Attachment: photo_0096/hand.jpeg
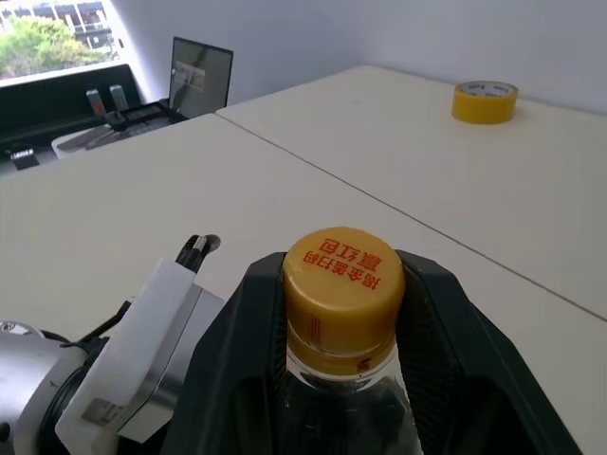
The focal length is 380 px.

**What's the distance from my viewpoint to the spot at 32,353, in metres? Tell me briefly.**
It's 0.133 m away.

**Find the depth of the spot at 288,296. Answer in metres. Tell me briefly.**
The spot at 288,296 sits about 0.080 m away.

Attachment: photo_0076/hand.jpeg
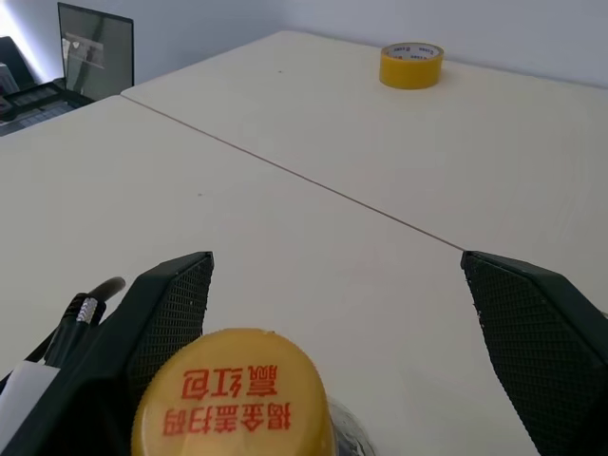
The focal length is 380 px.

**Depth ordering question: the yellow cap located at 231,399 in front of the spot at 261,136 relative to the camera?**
Yes

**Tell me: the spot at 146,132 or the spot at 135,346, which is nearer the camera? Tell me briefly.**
The spot at 135,346 is the nearer one.

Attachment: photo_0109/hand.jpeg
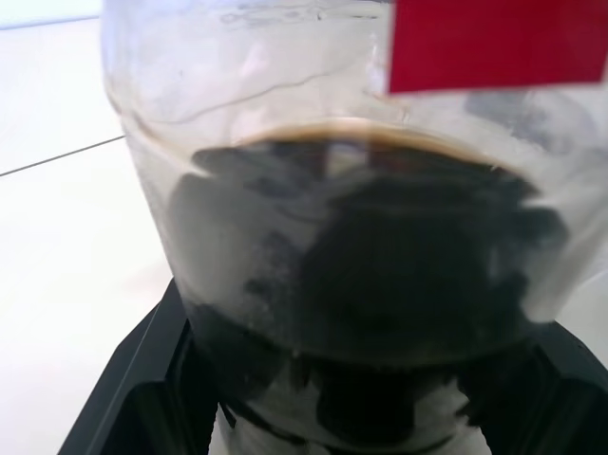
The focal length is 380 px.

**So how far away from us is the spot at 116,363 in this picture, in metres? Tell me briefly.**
Depth: 0.063 m.

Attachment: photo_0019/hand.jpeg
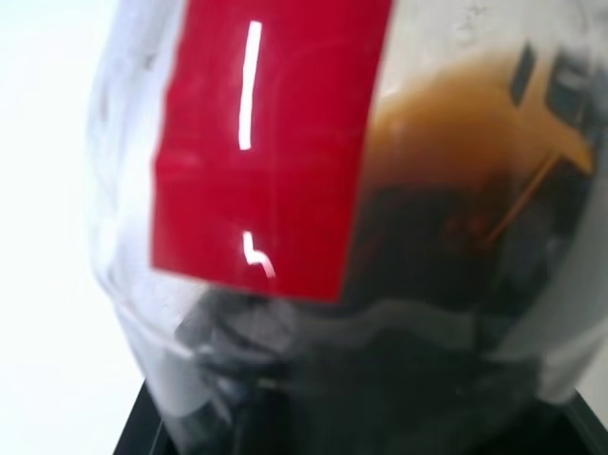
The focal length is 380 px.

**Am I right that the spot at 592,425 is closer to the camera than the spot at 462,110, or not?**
Yes

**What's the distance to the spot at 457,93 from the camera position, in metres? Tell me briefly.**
0.166 m or so.

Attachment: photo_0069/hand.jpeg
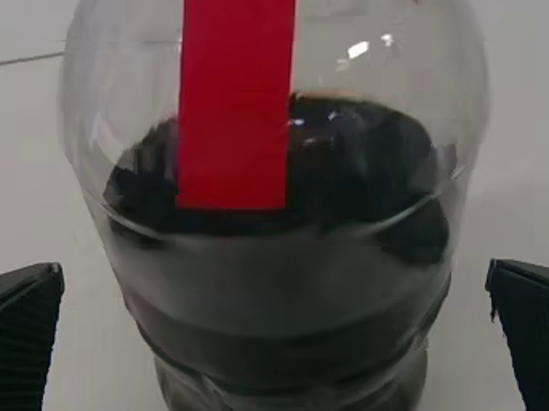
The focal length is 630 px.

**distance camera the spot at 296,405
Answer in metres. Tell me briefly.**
0.112 m or so.

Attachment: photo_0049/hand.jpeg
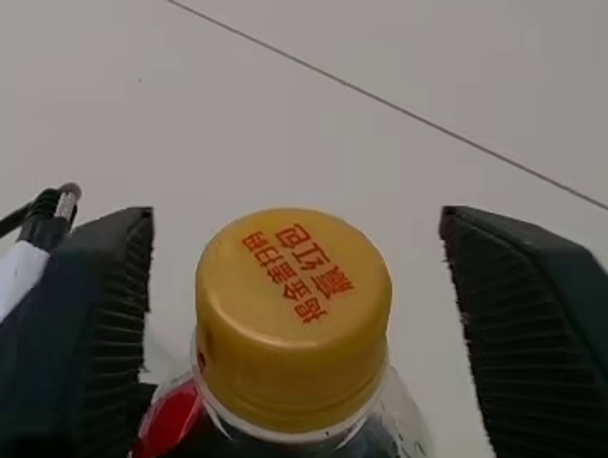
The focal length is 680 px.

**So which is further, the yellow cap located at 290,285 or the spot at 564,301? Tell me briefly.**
It's the yellow cap located at 290,285.

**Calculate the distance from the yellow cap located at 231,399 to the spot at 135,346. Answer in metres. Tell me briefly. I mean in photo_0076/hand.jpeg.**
Approximately 0.019 m.

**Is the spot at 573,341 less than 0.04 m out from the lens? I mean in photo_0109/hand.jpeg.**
No

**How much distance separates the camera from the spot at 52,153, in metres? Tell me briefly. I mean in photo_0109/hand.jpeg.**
I'd estimate 0.207 m.

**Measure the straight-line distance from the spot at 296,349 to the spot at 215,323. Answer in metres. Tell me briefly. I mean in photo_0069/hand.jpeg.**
Best guess: 0.013 m.

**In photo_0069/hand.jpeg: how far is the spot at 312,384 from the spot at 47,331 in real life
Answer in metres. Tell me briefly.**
approx 0.044 m

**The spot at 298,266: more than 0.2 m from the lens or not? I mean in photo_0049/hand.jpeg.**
No

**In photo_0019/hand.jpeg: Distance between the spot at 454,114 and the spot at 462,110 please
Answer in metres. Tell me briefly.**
Approximately 0.004 m.

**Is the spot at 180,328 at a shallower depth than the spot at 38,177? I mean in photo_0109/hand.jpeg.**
Yes

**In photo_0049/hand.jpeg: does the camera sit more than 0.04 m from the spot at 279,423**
Yes

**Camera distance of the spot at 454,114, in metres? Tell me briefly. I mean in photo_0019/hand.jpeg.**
0.163 m or so.

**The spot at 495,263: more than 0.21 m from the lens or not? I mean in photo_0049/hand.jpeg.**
No

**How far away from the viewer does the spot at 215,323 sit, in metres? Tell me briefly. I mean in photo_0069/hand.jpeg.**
The spot at 215,323 sits about 0.095 m away.

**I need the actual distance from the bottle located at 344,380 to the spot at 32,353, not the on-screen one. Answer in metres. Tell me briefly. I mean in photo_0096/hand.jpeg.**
About 0.116 m, straight-line.

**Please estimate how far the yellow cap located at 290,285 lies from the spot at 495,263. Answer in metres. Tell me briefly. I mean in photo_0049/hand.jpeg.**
Close to 0.027 m.

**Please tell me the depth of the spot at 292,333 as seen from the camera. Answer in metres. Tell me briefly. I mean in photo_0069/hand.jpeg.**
The spot at 292,333 sits about 0.095 m away.

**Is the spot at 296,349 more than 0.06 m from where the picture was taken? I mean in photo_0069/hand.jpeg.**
Yes

